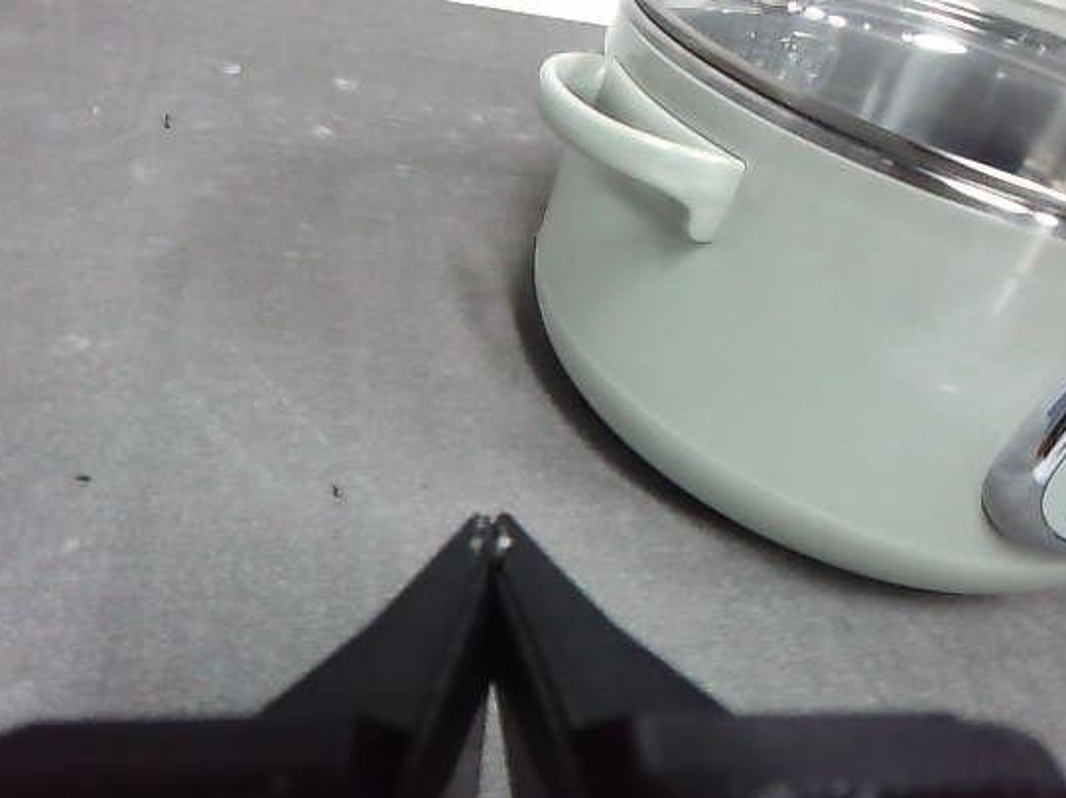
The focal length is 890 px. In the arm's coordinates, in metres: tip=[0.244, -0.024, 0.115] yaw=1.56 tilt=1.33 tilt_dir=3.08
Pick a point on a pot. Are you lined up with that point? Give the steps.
Pot: at (822, 235)
Where the gripper would land if lowered vertically: below the image
Error right in the image ≈ 0.083 m
Error up in the image ≈ 0.110 m
Image right, in the arm's axes = (cos(yaw), sin(yaw)) = (cos(1.56), sin(1.56)) = (0.011, 1.000)
Image up, in the arm's axes = (-sin(yaw), cos(yaw)) = (-1.000, 0.011)
Move = error right * image right + error up * image up = 0.083 * (0.011, 1.000) + 0.110 * (-1.000, 0.011) = (-0.109, 0.084) m
New position = tip + move = (0.244, -0.024) + (-0.109, 0.084) = (0.135, 0.060) m
Distance to move = sqrt((-0.109)^2 + 0.084^2) = 0.138 m
Lined up (within 0.02 m)? 0.138 >= 0.02, so no
